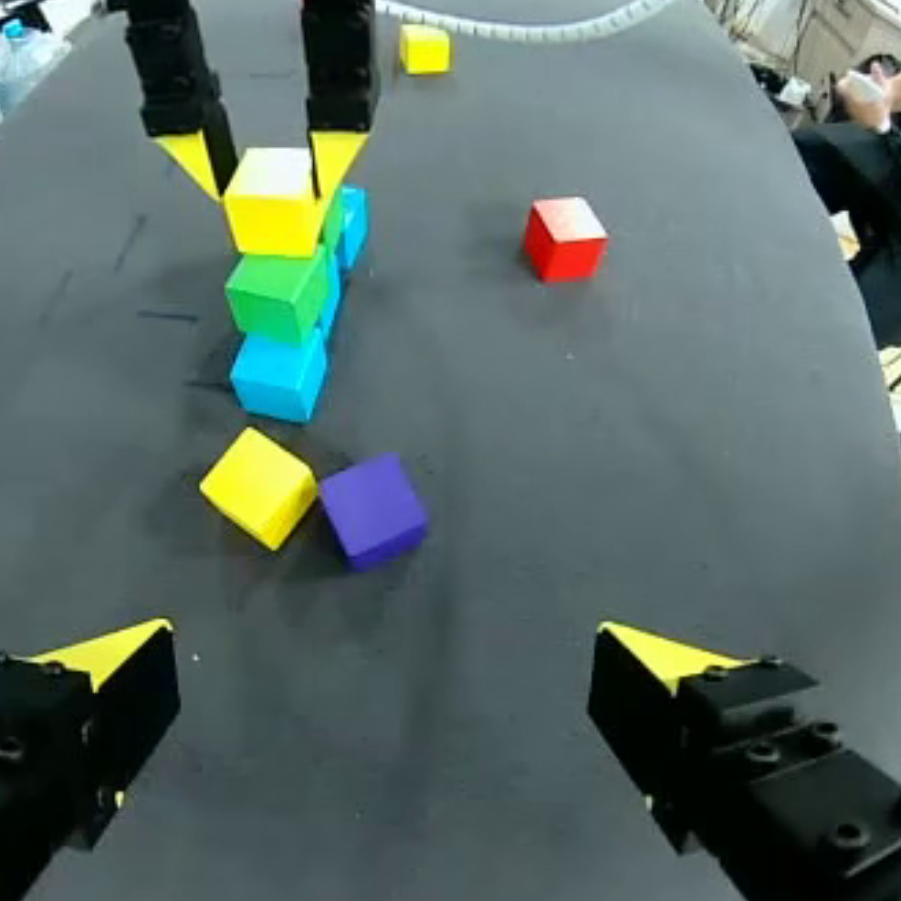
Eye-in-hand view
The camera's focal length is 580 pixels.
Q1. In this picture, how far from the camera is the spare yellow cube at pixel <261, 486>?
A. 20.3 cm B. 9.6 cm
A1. A.

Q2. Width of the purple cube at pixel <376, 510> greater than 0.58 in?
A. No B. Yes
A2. B.

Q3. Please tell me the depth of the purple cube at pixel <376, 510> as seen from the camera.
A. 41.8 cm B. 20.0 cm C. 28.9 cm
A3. B.

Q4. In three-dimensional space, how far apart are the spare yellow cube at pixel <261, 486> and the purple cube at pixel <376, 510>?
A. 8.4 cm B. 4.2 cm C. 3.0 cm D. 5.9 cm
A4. B.

